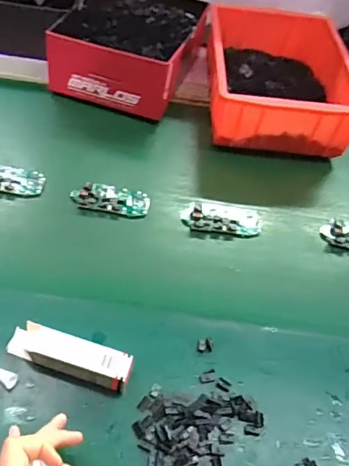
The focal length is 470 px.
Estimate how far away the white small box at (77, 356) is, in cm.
45.2
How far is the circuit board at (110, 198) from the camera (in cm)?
60.2
